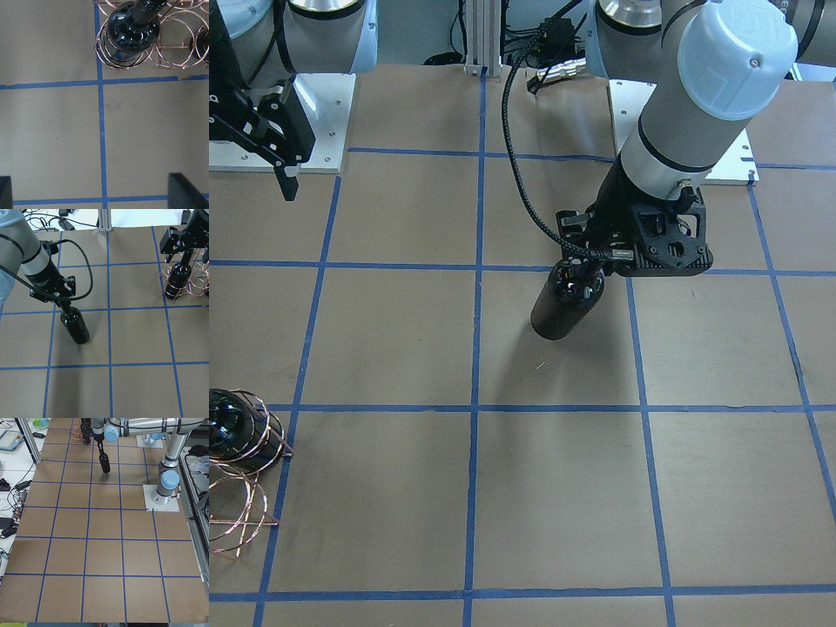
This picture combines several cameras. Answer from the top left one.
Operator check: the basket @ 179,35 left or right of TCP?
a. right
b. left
a
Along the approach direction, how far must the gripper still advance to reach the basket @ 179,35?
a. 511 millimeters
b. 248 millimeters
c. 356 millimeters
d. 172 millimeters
c
